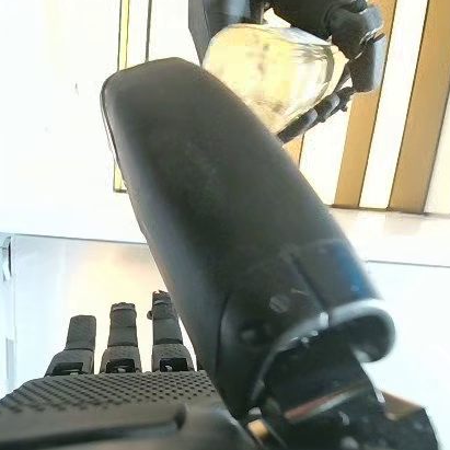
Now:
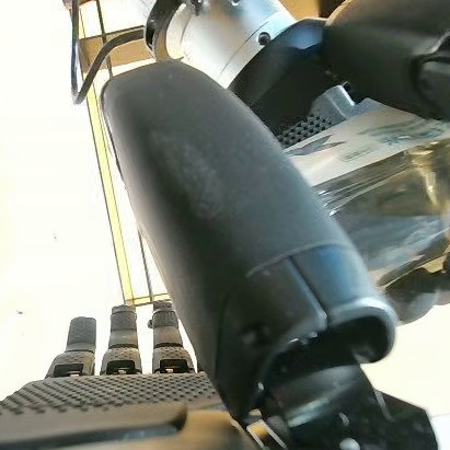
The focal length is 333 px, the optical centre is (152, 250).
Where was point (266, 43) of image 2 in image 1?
out of view
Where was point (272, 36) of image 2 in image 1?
out of view
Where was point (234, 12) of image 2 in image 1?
out of view
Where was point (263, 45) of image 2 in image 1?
out of view
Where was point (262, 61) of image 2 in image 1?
out of view
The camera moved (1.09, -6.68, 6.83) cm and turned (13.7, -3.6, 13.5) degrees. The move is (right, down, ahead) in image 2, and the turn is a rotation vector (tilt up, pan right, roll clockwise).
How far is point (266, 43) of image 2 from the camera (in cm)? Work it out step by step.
Same point in image 1: out of view, so can't triangulate
Depth by eye ~ 15.6 cm
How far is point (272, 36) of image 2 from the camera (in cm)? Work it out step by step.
Same point in image 1: out of view, so can't triangulate
Depth by eye ~ 15.4 cm
